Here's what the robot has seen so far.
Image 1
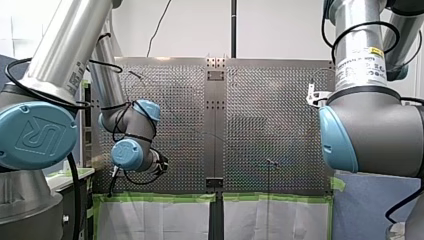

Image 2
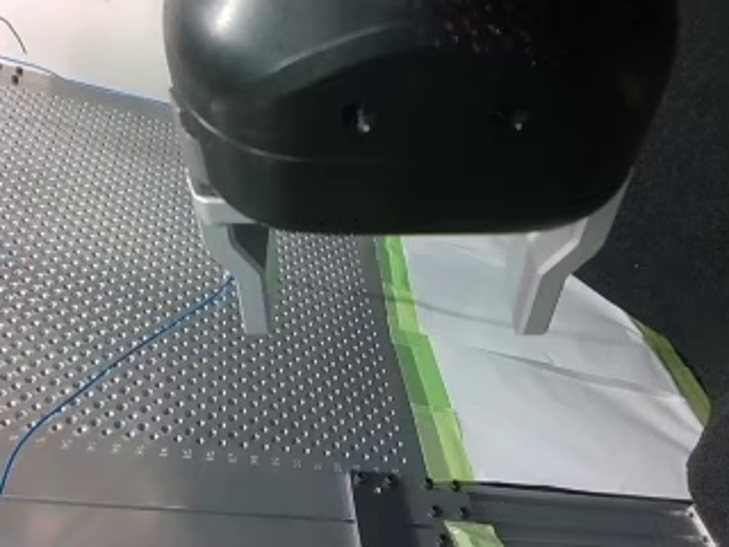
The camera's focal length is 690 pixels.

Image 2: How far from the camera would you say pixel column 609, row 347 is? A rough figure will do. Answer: ~986 mm
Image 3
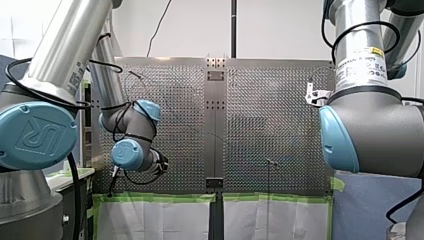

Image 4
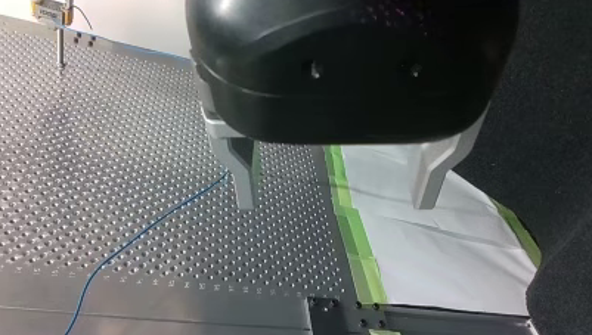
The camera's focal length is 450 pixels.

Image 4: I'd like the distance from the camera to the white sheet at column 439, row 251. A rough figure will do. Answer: ~831 mm
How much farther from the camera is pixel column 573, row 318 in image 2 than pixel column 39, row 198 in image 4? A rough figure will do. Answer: 378 mm
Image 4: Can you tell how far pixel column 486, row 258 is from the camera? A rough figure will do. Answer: ~861 mm
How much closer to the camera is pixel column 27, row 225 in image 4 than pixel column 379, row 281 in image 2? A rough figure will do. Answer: 309 mm
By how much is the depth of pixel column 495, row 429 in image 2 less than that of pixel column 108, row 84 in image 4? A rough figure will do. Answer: 146 mm
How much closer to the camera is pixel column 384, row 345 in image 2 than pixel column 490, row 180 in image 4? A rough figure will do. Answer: 243 mm
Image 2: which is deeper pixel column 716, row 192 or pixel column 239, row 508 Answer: pixel column 716, row 192
